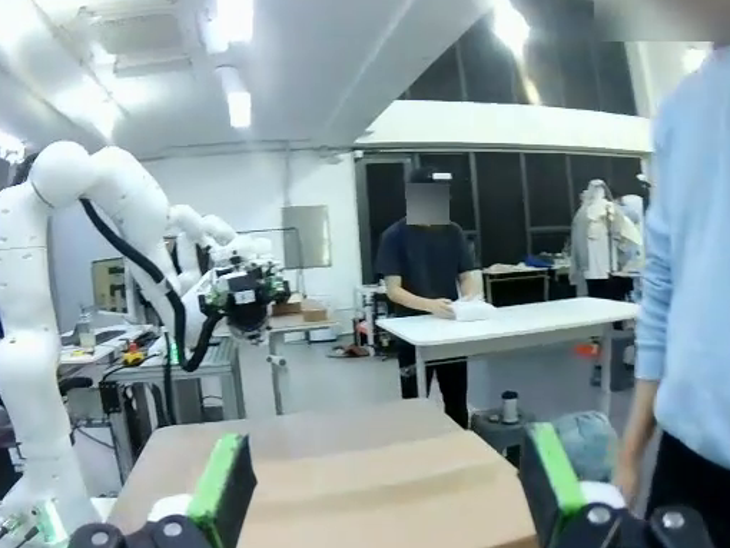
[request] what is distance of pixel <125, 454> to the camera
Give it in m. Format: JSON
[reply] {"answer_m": 2.073}
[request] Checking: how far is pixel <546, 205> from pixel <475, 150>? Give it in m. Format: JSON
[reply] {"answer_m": 1.058}
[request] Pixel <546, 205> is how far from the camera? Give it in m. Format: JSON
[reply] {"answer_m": 5.757}
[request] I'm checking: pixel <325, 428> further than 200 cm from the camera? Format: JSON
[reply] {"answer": false}
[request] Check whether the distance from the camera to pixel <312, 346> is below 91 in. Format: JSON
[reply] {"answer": false}
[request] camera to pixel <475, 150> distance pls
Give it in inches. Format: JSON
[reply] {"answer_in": 219.9}
